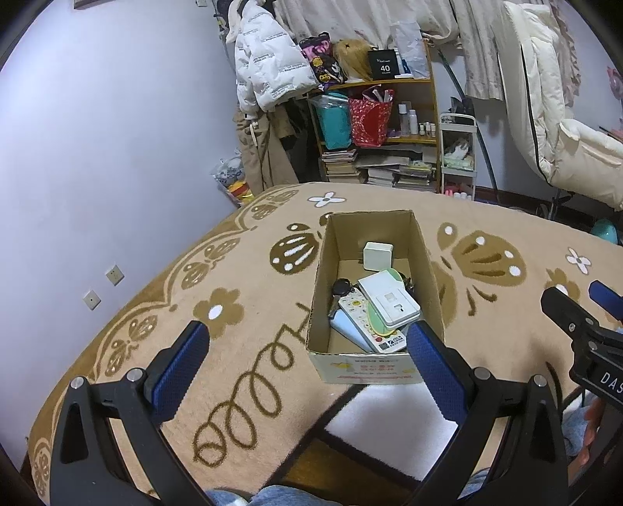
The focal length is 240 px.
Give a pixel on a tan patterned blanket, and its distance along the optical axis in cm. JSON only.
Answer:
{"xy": [249, 343], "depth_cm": 36.0}

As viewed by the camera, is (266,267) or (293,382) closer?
(293,382)

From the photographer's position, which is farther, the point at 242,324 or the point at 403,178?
the point at 403,178

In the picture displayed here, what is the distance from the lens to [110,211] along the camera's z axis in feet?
3.001

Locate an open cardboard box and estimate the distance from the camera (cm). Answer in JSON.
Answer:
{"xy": [323, 269], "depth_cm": 32.9}

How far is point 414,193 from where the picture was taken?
608mm

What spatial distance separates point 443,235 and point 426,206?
0.428 feet

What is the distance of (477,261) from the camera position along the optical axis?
0.376 meters

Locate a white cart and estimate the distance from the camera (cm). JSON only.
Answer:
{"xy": [458, 156], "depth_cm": 96.1}

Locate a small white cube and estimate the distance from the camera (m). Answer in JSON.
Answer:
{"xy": [378, 255], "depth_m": 0.396}

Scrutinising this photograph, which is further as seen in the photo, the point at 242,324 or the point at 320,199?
the point at 320,199

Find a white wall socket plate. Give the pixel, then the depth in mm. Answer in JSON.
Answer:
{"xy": [391, 300], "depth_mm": 290}

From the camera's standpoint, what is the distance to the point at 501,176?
1.054 m

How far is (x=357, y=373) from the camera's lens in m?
0.250

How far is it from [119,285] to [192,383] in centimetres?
110.2

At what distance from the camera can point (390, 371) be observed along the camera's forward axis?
234 mm

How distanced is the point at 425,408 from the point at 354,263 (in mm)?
284

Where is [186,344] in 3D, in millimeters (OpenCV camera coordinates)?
(-48, 36, 82)

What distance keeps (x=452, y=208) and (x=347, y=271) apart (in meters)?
0.337

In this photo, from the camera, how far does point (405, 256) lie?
0.424m

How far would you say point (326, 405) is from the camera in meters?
0.267

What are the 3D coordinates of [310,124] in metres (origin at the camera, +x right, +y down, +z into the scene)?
(0.014, -0.774, 1.290)

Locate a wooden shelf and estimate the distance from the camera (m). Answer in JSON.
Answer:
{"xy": [415, 139], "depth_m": 1.033}
